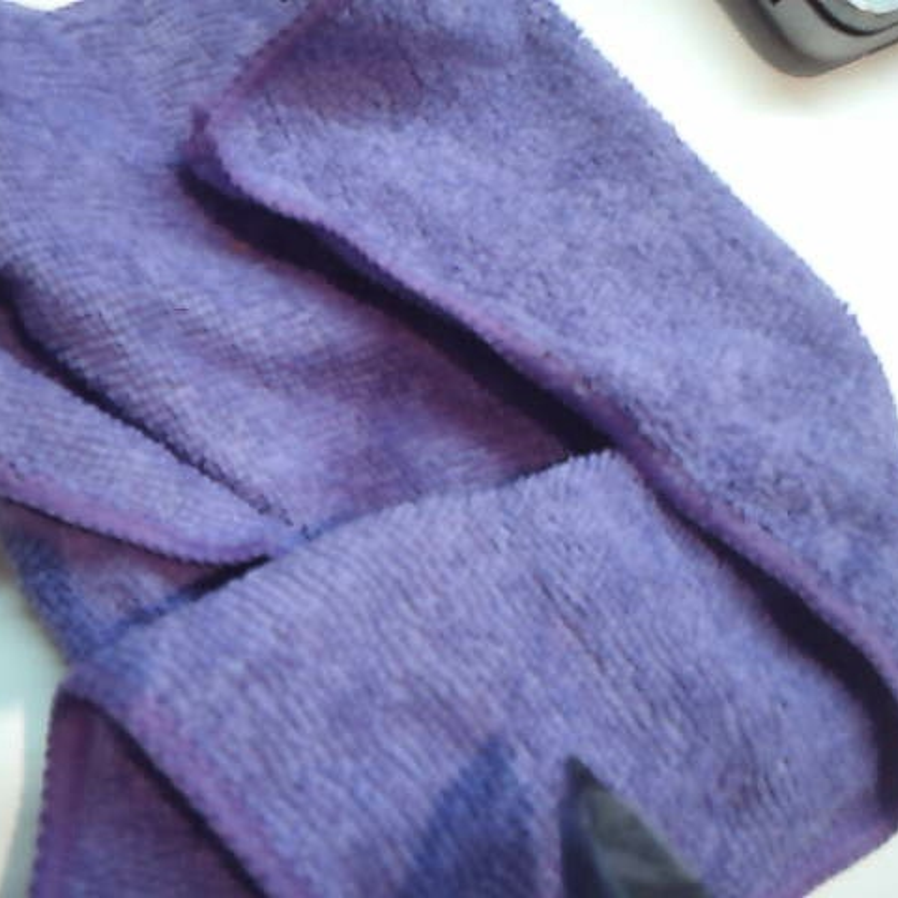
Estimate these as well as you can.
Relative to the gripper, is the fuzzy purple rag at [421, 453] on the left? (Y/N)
N.

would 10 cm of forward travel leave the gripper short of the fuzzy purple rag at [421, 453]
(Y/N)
N.

